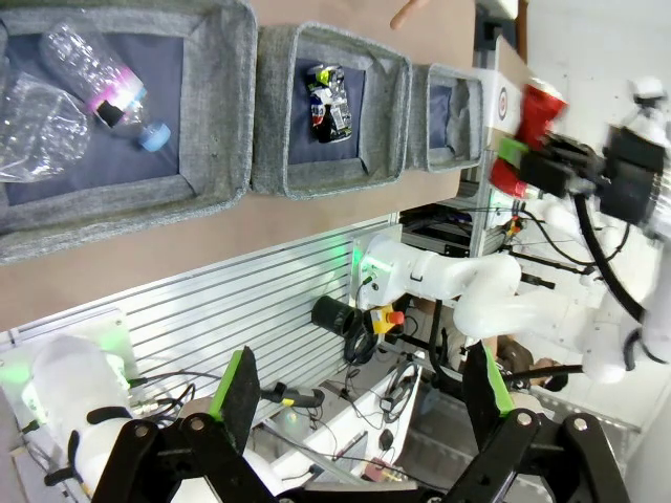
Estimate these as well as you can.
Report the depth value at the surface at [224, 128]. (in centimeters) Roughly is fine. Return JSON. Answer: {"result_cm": 39}
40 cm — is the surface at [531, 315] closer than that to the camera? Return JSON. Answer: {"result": false}
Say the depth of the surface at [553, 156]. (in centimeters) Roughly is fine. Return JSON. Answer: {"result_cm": 31}
